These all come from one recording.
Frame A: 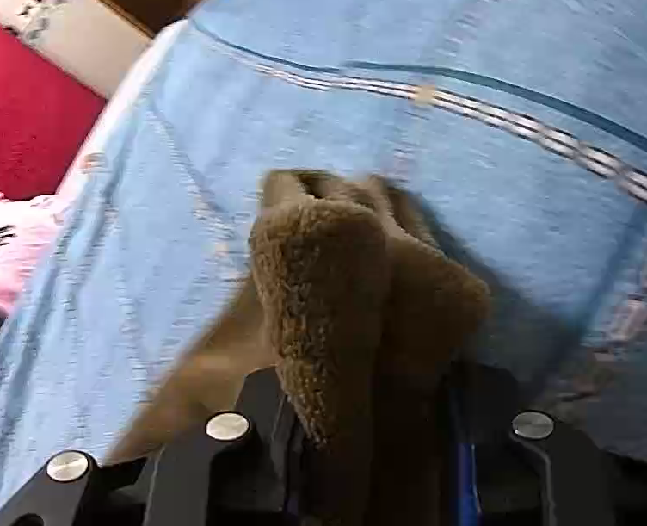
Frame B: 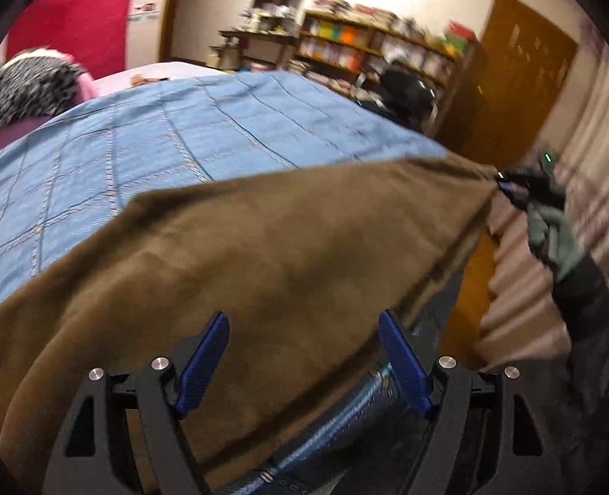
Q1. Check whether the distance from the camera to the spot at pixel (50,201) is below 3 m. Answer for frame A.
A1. Yes

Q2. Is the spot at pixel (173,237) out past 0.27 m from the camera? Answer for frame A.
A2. Yes

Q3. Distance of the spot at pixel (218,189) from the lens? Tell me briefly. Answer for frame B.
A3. Around 0.243 m.

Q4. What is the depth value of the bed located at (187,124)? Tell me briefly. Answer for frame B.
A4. 0.422 m, roughly.

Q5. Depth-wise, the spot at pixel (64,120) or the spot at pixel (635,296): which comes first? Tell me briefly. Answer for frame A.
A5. Going with the spot at pixel (635,296).

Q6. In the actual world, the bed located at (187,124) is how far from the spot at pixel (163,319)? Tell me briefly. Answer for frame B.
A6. About 0.435 m apart.

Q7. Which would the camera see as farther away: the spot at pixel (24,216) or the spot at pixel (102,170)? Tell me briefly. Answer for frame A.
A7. Looks like the spot at pixel (24,216).

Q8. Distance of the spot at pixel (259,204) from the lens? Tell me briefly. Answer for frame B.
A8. Roughly 0.239 m from the viewpoint.

